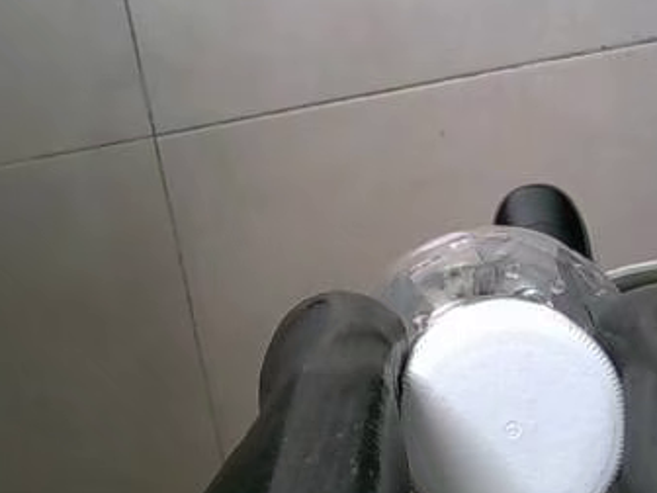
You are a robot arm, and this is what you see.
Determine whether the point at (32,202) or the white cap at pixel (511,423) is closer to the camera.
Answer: white cap at pixel (511,423)
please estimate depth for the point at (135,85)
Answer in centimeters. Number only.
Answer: 66.9
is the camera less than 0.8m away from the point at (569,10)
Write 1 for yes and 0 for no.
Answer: 1
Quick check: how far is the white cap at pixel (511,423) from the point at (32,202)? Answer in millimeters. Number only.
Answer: 672
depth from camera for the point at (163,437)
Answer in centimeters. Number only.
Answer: 69.4
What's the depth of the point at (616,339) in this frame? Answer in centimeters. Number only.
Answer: 8.8
